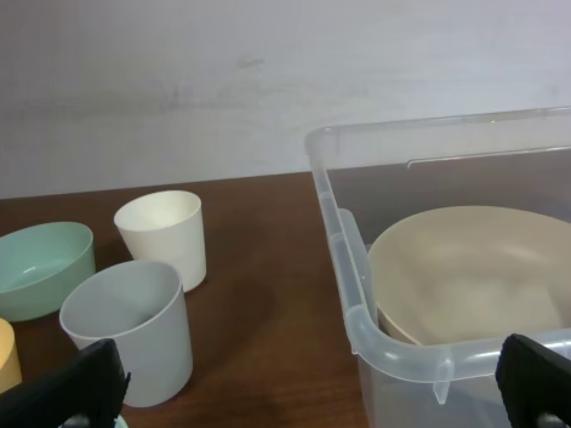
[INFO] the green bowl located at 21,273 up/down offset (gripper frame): Down: 16 cm.
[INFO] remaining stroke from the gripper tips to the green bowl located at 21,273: 27 cm.
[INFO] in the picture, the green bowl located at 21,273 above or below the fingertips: Above.
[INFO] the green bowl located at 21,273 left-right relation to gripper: Left.
